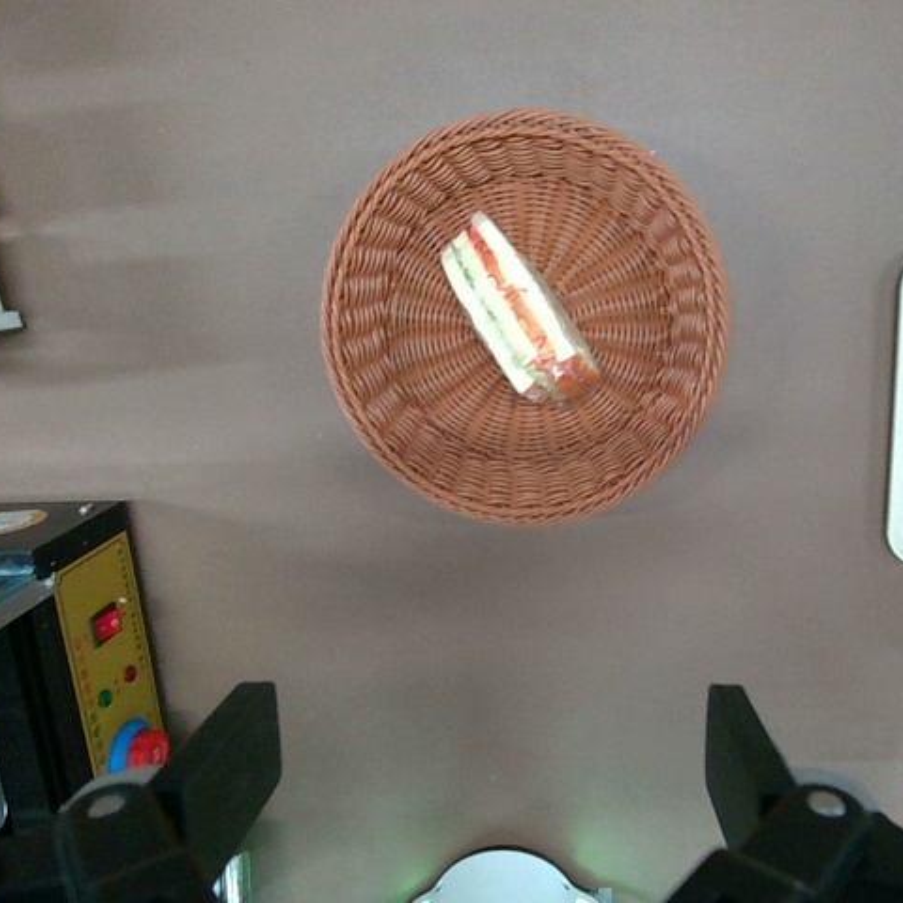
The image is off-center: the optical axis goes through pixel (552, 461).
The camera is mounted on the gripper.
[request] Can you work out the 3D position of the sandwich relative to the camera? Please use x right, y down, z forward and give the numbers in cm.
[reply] [-2.1, -9.8, 47.3]
